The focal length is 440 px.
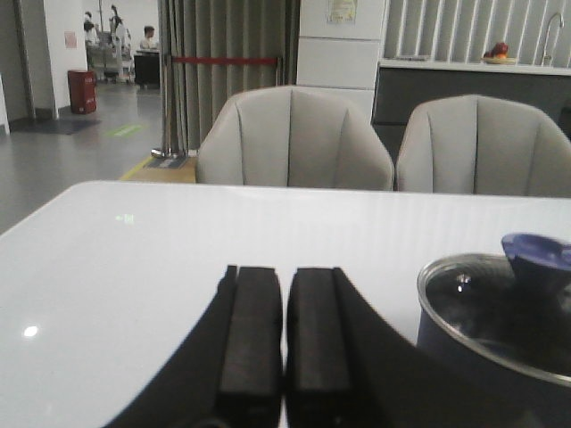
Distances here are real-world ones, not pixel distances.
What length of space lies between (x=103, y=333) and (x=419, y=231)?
1.586 ft

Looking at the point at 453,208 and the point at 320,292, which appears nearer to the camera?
the point at 320,292

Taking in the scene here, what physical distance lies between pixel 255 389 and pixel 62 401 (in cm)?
34.4

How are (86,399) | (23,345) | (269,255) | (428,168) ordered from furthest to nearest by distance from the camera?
1. (428,168)
2. (269,255)
3. (23,345)
4. (86,399)

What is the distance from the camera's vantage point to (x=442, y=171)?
44.77 inches

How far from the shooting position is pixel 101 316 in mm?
453

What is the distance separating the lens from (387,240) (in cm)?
66.8

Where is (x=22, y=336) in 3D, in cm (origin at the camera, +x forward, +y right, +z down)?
(41.7, -24.7, 13.2)

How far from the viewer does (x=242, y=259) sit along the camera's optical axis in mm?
585

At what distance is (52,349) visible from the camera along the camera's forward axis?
0.403 meters

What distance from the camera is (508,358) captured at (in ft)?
0.932

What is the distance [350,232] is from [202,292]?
0.896ft

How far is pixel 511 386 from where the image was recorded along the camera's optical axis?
0.282 meters

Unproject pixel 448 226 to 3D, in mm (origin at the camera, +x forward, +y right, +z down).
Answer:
(733, 270, 50)

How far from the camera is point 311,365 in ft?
0.272

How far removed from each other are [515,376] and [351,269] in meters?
0.300

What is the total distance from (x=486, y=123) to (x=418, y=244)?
2.130 ft

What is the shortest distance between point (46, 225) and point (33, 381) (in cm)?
34.6

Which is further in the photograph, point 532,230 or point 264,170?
point 264,170

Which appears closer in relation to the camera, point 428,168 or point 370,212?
point 370,212

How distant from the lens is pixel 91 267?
547 mm

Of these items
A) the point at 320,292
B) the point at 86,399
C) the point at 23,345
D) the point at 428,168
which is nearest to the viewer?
the point at 320,292

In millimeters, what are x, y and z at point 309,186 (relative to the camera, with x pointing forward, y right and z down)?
(1141, 60, -24)
